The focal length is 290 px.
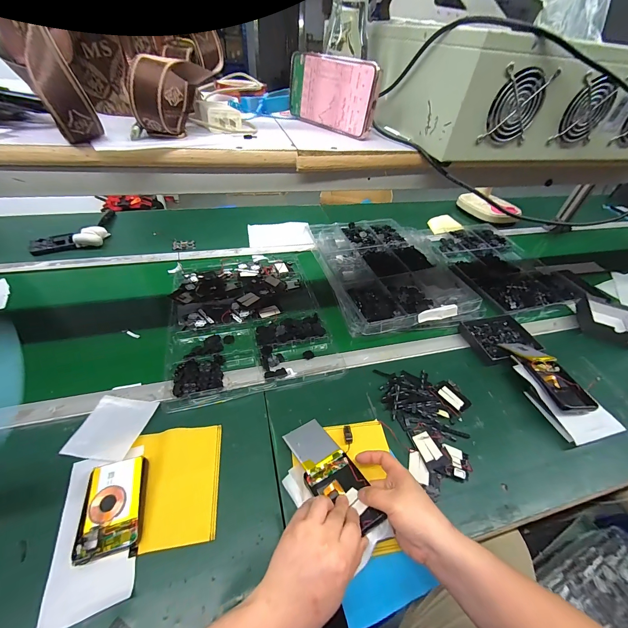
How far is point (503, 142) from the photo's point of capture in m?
0.34

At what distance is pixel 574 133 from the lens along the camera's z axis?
0.35m

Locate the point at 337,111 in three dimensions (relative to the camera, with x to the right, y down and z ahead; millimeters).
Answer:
(32, -273, 388)

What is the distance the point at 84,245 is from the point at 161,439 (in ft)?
2.25

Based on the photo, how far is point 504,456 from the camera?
469 mm

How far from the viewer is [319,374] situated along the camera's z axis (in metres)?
0.55

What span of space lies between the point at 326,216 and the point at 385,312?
61.9cm

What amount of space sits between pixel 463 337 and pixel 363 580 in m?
0.50

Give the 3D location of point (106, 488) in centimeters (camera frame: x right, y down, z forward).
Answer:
(-27.6, 23.2, 38.3)

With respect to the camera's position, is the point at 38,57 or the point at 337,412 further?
the point at 337,412

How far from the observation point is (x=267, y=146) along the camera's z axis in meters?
0.33

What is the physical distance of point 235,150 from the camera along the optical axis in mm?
311

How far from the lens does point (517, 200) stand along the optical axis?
1.21 meters

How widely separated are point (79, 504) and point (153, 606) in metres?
0.16

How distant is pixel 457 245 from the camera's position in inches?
37.52

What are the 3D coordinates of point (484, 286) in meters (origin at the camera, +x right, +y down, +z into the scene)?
(0.466, -0.076, 0.785)

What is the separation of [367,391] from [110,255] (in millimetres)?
780

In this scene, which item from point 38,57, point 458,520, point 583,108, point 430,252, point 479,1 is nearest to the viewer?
point 38,57

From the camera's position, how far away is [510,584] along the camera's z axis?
0.29m

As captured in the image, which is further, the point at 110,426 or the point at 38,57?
the point at 110,426

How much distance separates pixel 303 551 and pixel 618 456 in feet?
1.86

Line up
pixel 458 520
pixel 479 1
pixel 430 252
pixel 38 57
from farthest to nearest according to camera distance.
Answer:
pixel 430 252 > pixel 479 1 > pixel 458 520 > pixel 38 57

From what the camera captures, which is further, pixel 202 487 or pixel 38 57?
pixel 202 487
